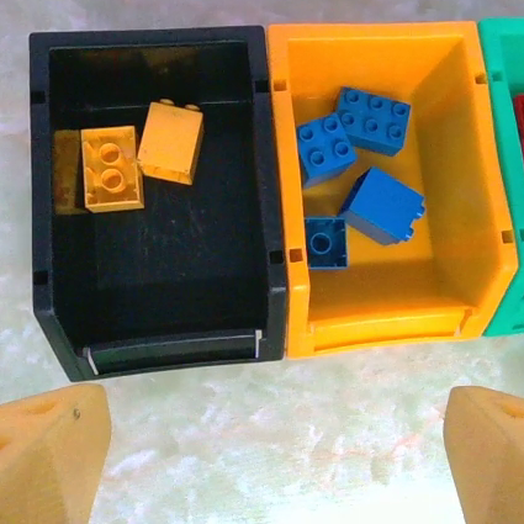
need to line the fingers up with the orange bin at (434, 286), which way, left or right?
Hmm, right.
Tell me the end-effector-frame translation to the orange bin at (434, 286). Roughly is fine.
In gripper coordinates, the offset from the fingertips to the orange bin at (434, 286) is 10 cm right, 12 cm down and 19 cm forward.
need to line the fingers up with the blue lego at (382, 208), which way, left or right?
Hmm, right.
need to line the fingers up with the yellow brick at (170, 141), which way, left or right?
Hmm, left.
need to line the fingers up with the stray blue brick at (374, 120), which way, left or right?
Hmm, right.
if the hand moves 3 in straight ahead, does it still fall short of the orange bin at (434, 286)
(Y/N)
Y
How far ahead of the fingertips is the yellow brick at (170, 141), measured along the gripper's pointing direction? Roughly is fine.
21 cm along the approach axis.
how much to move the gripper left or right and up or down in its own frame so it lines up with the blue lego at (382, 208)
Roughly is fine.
To center the blue lego at (382, 208) on the tool axis, the gripper moves 6 cm right and 6 cm down.
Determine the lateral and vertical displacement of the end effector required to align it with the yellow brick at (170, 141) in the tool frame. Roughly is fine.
The gripper should go 6 cm left and 2 cm down.
